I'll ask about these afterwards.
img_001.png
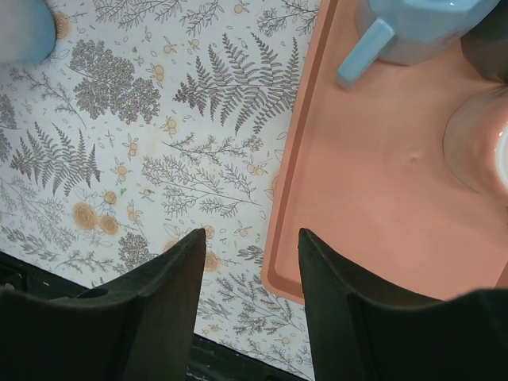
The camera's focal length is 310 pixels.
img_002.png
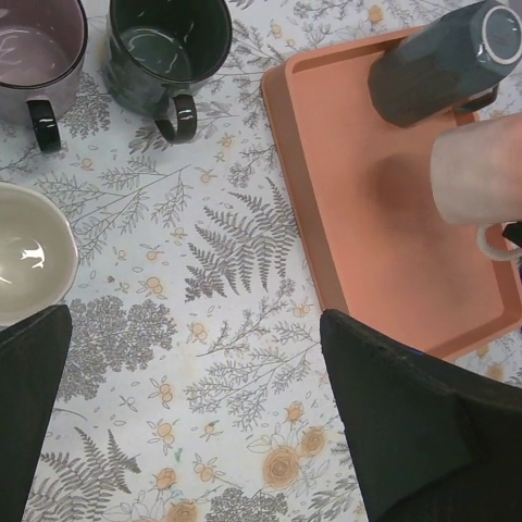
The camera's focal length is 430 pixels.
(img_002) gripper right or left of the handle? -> Right
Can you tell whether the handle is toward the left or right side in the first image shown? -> Right
